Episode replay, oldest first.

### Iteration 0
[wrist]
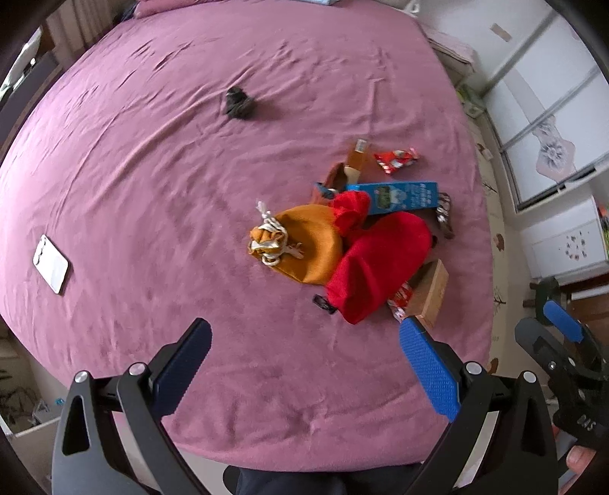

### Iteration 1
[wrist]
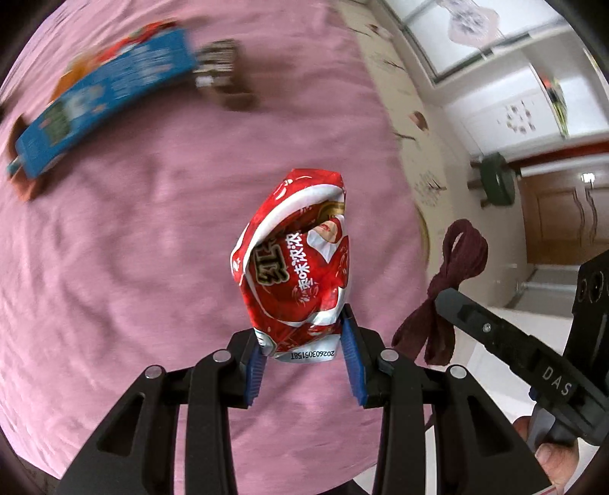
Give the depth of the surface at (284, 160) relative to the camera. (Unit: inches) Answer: 7.2 in
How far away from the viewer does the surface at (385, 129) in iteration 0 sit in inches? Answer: 17.1 in
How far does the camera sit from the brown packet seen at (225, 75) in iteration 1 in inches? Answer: 5.3 in
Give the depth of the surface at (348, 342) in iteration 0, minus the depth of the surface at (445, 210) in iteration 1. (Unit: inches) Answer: -27.3 in
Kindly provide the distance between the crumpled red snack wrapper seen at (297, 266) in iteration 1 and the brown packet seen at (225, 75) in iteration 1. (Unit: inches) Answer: 6.4 in
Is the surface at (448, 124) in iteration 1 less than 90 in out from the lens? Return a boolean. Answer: true
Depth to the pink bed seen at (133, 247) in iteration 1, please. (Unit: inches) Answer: 5.4 in
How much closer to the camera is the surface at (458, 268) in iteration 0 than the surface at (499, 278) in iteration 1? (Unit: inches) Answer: 37.0 in
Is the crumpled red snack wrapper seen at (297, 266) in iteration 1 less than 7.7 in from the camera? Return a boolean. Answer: true
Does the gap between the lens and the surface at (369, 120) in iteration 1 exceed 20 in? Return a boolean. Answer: false
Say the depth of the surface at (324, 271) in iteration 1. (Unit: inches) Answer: 3.5 in
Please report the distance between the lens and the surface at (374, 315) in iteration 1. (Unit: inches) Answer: 8.3 in
